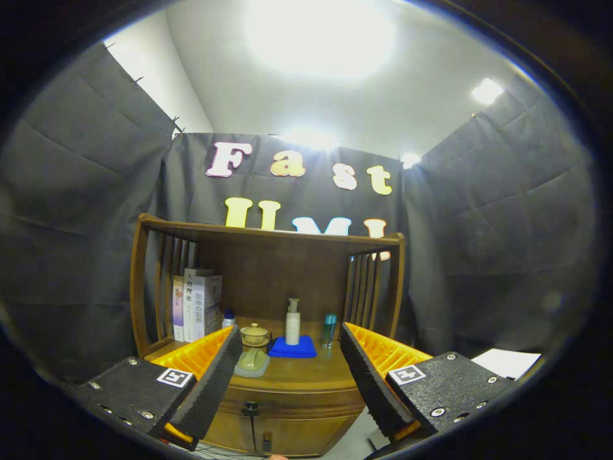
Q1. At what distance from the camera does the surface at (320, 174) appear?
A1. ~50.0 in.

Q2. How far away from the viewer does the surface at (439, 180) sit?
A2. ~44.5 in.

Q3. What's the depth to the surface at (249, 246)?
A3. ~27.1 in.

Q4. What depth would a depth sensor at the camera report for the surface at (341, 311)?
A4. ~26.9 in.

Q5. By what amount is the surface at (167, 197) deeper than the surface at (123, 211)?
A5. ~9.2 in.

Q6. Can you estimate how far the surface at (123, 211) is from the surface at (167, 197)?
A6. ~11.4 in.

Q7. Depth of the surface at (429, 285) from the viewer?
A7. ~40.1 in.

